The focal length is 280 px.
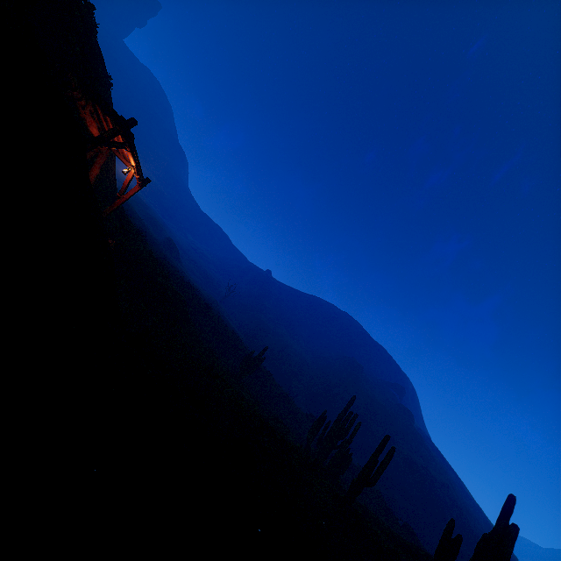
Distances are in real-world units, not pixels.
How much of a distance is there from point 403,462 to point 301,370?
2373cm

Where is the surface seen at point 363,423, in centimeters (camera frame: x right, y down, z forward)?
(1500, 2595, 5078)

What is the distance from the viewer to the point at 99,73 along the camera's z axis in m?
14.1

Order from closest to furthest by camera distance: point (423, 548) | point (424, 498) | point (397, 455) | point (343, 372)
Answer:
1. point (423, 548)
2. point (424, 498)
3. point (397, 455)
4. point (343, 372)

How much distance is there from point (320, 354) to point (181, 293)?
54.1 meters

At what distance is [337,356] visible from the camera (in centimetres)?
7575

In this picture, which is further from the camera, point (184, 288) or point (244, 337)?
point (244, 337)

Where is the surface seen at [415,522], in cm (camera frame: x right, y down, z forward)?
(1734, 3103, 3591)

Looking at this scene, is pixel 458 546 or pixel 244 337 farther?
pixel 244 337

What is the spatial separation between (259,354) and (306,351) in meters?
49.4

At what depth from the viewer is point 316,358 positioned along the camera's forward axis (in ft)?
233

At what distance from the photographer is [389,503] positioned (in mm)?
34469

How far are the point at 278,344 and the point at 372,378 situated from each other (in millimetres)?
29233

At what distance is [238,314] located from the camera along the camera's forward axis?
68.9 metres

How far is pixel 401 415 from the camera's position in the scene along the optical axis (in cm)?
6012

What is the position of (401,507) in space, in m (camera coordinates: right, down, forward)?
(15.66, 29.35, 36.19)

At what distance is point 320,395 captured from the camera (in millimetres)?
53719

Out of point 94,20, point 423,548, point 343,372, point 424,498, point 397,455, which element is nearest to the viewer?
point 94,20

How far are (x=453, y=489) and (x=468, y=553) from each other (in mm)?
13504

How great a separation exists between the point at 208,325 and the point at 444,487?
46.6 m

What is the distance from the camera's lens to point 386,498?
34188 mm

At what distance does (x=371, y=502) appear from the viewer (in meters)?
26.0

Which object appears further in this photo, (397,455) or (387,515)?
(397,455)
